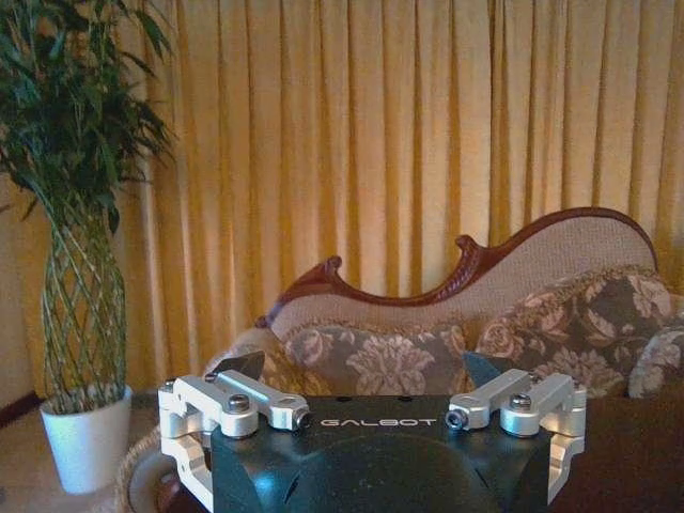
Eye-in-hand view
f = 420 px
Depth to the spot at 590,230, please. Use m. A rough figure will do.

approximately 1.73 metres

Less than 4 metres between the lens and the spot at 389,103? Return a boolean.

true

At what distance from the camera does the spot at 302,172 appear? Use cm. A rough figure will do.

approximately 228 centimetres

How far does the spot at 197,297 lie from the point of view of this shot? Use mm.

approximately 2376 millimetres

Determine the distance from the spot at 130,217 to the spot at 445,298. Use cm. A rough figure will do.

approximately 174 centimetres

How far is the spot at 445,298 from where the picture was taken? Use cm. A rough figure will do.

approximately 180 centimetres

